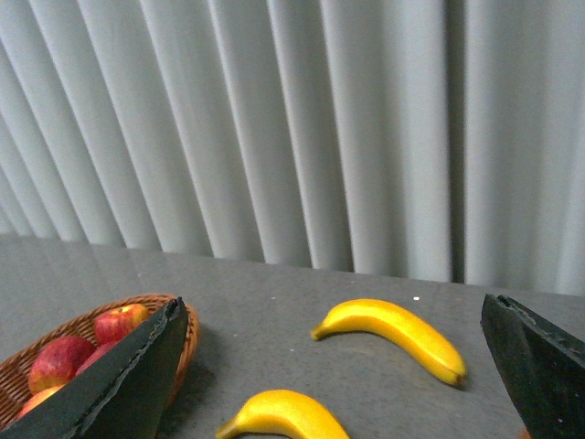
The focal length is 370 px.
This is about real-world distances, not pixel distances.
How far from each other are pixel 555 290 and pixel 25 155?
1157 millimetres

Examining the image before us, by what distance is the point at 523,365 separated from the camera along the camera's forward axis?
3.30 inches

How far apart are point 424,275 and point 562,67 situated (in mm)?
323

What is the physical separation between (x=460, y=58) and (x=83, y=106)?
698 mm

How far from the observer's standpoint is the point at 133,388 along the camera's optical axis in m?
0.078

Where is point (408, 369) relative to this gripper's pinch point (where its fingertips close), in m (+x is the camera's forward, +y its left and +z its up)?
(0.306, -0.121, -0.140)

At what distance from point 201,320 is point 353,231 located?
28.1 centimetres

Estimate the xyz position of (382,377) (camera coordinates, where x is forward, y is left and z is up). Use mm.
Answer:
(402, -99, -170)

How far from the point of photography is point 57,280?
0.822 metres

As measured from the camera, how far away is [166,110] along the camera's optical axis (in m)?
0.670

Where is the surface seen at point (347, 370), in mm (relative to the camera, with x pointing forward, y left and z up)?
(421, -63, -170)

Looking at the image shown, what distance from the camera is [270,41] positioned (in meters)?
0.537

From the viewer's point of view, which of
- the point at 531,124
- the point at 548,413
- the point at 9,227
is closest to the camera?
the point at 548,413

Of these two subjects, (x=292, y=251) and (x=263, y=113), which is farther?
(x=292, y=251)

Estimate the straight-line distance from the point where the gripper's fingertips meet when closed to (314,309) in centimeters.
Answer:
45.5

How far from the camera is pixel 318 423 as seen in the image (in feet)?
1.056

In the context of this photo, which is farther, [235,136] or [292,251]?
[292,251]

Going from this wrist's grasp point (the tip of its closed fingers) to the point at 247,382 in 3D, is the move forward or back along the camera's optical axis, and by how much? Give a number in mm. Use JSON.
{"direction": "forward", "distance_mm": 330}

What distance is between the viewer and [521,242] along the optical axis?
50.0 cm

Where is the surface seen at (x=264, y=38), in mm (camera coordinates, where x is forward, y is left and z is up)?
(535, 42, 274)

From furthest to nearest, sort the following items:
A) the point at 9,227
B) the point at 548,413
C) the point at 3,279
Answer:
the point at 9,227
the point at 3,279
the point at 548,413

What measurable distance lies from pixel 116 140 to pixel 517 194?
0.740 meters

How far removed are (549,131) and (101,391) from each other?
0.521 metres

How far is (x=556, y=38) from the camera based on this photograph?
39.7 cm

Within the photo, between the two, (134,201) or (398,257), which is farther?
(134,201)

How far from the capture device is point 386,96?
0.499 meters

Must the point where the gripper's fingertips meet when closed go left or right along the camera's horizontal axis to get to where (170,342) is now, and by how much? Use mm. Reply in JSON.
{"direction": "left", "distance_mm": 38}
